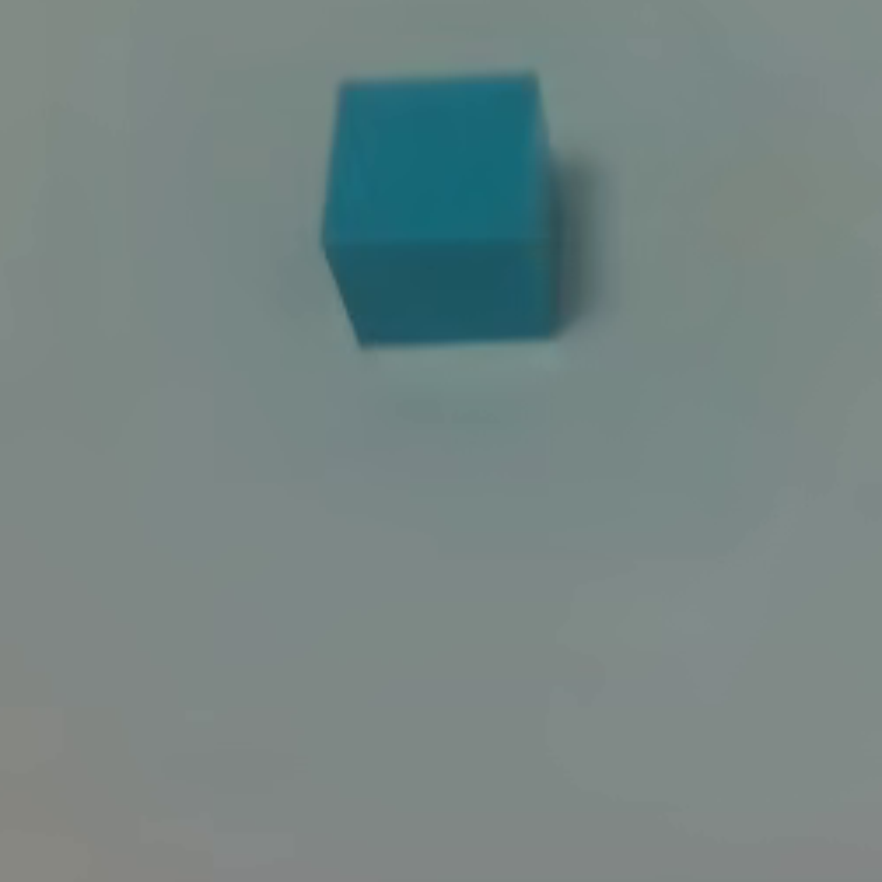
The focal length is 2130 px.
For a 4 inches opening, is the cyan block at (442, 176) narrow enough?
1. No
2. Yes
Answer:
2
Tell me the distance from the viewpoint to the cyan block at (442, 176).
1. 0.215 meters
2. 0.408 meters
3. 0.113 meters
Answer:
2
